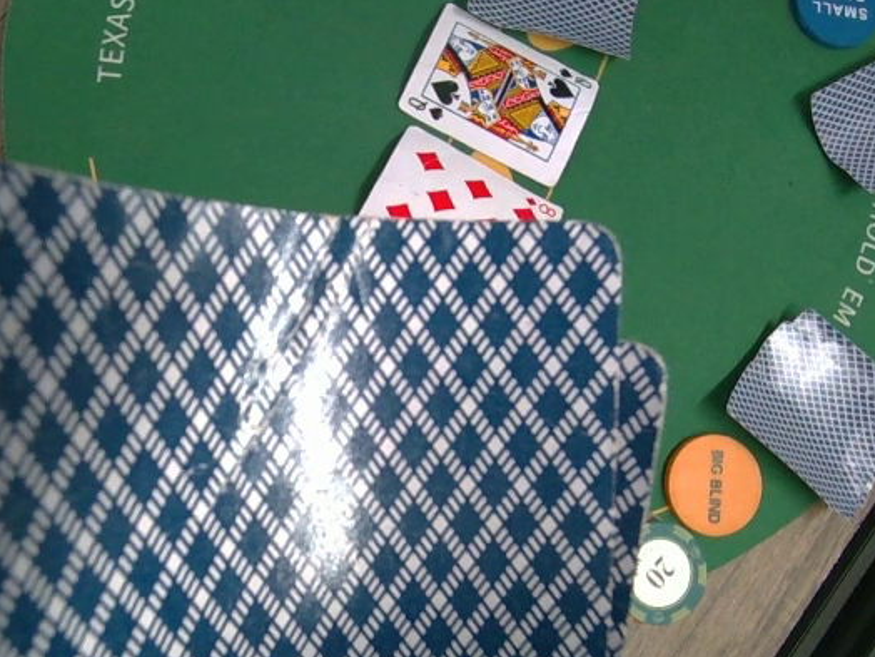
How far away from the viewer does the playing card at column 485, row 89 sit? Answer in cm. Approximately 31.1 centimetres
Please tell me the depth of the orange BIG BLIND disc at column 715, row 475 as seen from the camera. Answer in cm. Approximately 31.0 centimetres
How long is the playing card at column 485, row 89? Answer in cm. Approximately 8.4 centimetres
